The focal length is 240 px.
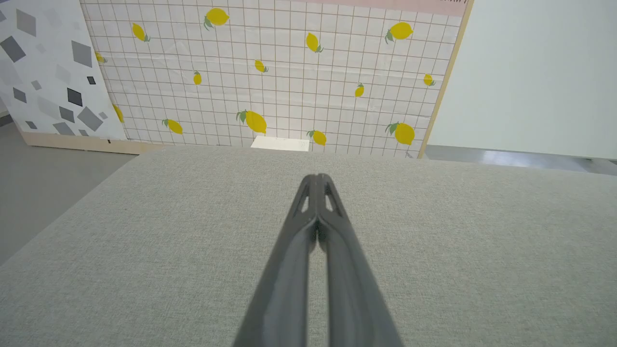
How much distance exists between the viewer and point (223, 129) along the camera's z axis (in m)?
0.973

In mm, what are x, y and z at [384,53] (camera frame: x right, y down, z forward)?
(259, -371, 790)

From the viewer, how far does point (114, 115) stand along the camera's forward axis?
0.965 meters

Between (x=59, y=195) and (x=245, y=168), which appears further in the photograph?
(x=59, y=195)

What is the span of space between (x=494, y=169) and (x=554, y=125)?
3.335 ft

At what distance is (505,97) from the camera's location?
98.1cm

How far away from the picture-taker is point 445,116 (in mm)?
1048

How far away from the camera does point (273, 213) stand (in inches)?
11.76

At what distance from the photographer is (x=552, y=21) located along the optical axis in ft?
2.671

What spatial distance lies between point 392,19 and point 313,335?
33.55 inches

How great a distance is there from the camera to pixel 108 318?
0.621 feet

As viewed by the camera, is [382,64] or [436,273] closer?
[436,273]

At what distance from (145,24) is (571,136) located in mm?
1845

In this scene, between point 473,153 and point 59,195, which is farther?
point 473,153

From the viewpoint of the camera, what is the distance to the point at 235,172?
0.379 meters

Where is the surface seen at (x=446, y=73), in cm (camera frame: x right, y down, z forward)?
(48.2, -31.3, 80.8)

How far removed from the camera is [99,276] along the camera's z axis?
21.9 centimetres

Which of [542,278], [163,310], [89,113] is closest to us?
[163,310]

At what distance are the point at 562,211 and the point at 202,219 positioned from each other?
49.6 centimetres

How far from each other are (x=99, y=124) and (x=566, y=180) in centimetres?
149.2

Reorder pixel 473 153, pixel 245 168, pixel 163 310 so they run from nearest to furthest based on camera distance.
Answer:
1. pixel 163 310
2. pixel 245 168
3. pixel 473 153

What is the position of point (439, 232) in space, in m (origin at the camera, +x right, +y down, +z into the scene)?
(0.158, 0.081, 0.278)

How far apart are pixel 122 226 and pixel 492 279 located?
409 mm
